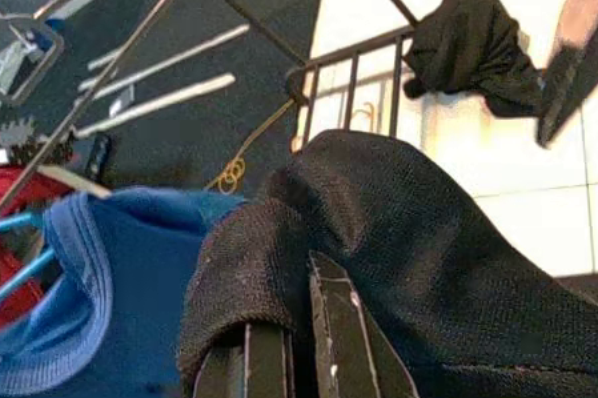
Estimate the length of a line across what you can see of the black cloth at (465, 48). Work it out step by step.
Real span ≈ 20.9 cm
Opposite edges: (413, 38), (531, 62)
Span in pixels = √((531 - 413)² + (62 - 38)²) = 120 px
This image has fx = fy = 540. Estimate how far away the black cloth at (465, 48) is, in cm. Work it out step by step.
Depth = focal length × real span / span in pixels = 540 × 20.9 / 120 = 94.0 cm
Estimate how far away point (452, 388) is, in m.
0.110
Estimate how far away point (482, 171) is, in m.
0.952
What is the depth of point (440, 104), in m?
1.077
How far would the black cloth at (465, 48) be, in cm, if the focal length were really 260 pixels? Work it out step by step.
Depth = focal length × real span / span in pixels = 260 × 20.9 / 120 = 45.3 cm
